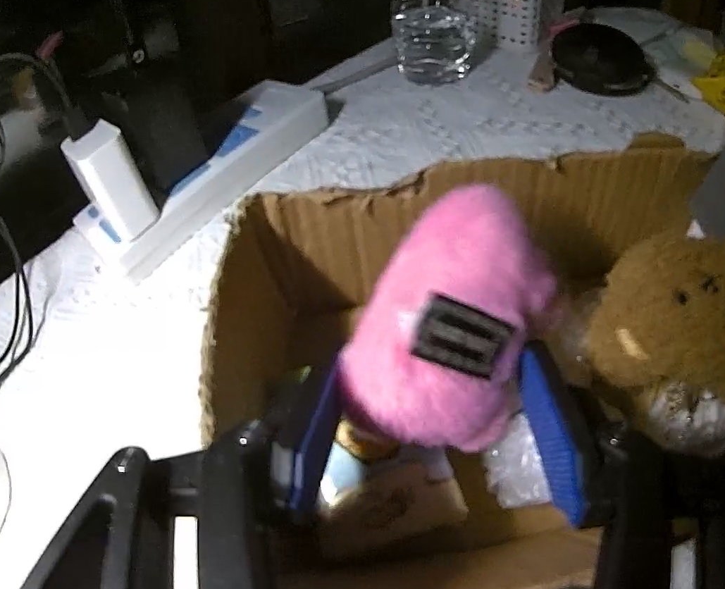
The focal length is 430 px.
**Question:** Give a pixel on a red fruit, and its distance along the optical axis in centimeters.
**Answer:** red fruit not visible

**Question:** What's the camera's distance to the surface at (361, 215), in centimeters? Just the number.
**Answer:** 15.3

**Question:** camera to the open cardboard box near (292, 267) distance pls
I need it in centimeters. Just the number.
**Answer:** 16.8

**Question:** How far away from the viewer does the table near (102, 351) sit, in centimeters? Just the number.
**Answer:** 19.8

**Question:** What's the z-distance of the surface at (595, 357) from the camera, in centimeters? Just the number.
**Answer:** 11.7

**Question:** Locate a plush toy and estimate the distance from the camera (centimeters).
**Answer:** (454, 323), 10.3 cm

